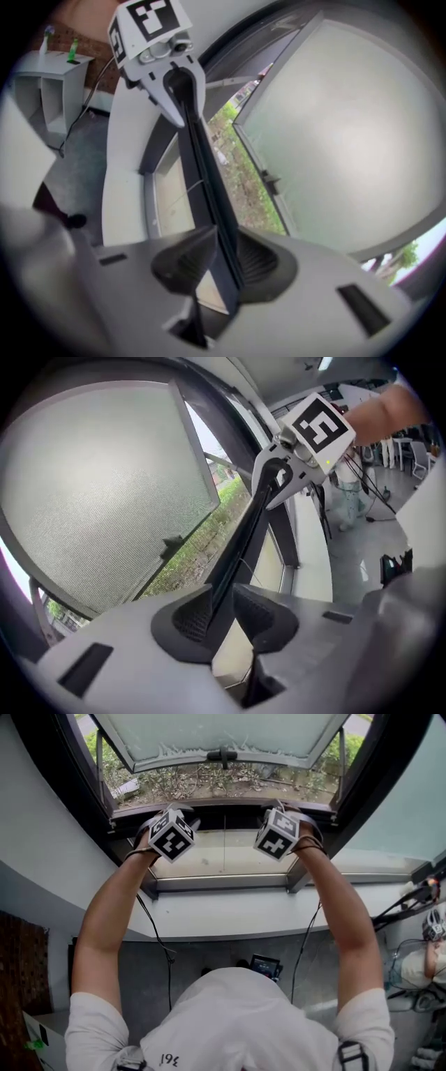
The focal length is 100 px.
How far is the point at <161, 185> from where the picture was taken in centimetres? Tell me briefly. 79.6 centimetres.
the bar @ <202, 174> vs the point at <159, 125>, which is further away
Tell me briefly. It's the point at <159, 125>.
ok so the point at <314, 112> and the point at <204, 116>, which one is further away from the camera in this shot
Tell me briefly. The point at <204, 116> sits farther back.
How far is the point at <219, 209> from me, looking through this camera in centimetres? Tell me briefly. Estimated at 18.2 centimetres.
